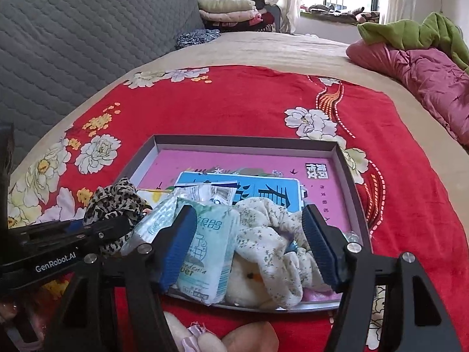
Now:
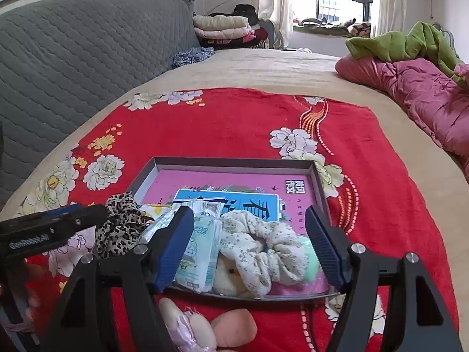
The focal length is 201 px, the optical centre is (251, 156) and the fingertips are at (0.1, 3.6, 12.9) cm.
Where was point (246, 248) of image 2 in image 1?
[273, 247]
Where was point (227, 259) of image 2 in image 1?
[245, 261]
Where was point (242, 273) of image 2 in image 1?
[267, 281]
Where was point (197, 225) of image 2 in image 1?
[207, 218]
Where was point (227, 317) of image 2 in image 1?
[243, 332]
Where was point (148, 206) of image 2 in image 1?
[145, 192]
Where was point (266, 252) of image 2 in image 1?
[295, 251]
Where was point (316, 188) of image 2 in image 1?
[341, 173]
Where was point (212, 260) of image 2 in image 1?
[226, 263]
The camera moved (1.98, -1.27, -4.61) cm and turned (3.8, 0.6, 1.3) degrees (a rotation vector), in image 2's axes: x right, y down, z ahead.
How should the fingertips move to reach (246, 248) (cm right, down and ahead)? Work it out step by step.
Match in image 1: (273, 247)
Lens distortion: small
Without the rotation = (273, 247) rotated by (-3.8, -0.6, -1.3) degrees = (274, 263)
Parallax in x = 274 − 246 = 28 px
Pixels from centre = 274 − 251 = 23 px
Depth = (focal length × move right − pixels from centre × move ahead) / parallax = (201 × 1.98 − 23 × (-4.61)) / 28 = (397.98 − (-106.03)) / 28 = 504.01 / 28 = 18.0 cm
Right of the camera ≈ -0.4 cm
Down from the camera ≈ 8.9 cm
From the fingertips = (right, down, depth) − fingertips = (-0.4, 8.9, 18.0) − (0.1, 3.6, 12.9) = (-0.5, 5.3, 5.1) cm
Between the fingers? no
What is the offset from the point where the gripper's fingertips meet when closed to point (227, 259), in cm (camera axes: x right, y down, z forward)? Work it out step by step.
Match in image 1: (245, 261)
Lens distortion: too large to triangulate
Depth by eye ≈ 18.4 cm
Right of the camera ≈ -2.5 cm
Down from the camera ≈ 10.5 cm
From the fingertips = (right, down, depth) − fingertips = (-2.5, 10.5, 18.4) − (0.1, 3.6, 12.9) = (-2.6, 6.9, 5.5) cm
Between the fingers? no
